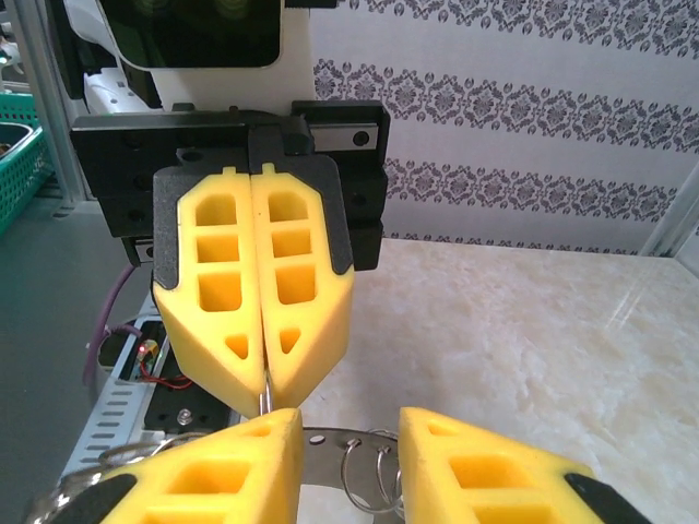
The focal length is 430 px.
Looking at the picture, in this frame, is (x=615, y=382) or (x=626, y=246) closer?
(x=615, y=382)

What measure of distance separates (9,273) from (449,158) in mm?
616

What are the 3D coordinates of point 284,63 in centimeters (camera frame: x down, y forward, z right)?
(-6.3, 13.3, -2.0)

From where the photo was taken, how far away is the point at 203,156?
0.13 meters

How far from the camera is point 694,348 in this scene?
555mm

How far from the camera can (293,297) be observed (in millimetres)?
116

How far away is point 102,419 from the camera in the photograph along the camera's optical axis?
37.3cm

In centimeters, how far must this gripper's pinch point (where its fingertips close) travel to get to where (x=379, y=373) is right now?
37.0

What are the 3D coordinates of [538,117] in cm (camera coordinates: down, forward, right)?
(-22.9, 65.3, 28.9)

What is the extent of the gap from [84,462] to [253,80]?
348 millimetres

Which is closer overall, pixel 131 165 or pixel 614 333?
pixel 131 165

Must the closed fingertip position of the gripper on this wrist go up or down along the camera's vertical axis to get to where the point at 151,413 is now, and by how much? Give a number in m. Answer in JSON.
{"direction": "down", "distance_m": 0.095}

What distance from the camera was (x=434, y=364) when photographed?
0.48 m

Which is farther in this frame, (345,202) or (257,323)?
(345,202)

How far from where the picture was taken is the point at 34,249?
1.781 ft

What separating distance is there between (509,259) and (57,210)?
685 millimetres

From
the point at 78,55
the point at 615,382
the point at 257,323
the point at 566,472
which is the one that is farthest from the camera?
the point at 615,382

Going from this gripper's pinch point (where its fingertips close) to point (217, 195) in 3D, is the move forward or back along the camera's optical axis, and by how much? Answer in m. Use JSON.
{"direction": "forward", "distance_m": 0.026}

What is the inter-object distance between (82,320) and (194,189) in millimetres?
426

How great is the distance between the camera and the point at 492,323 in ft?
1.78

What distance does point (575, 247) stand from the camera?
0.80m

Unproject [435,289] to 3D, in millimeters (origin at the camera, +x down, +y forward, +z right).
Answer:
(32, 586, 116)

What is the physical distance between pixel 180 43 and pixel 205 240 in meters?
0.05

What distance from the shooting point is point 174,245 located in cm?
11.1

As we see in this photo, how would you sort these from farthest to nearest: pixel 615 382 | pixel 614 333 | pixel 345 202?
pixel 614 333 → pixel 615 382 → pixel 345 202

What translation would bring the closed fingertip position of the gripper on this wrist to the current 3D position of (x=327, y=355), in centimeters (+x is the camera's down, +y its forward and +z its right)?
(-1.2, 2.0, -0.7)

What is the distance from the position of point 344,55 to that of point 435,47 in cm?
12.5
